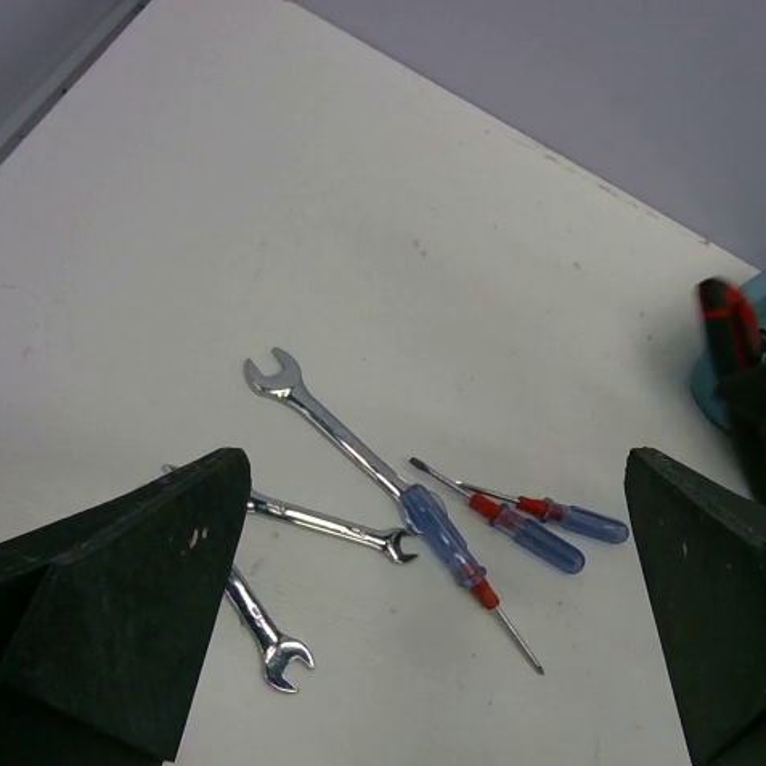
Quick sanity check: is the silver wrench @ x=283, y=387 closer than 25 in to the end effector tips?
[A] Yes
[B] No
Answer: A
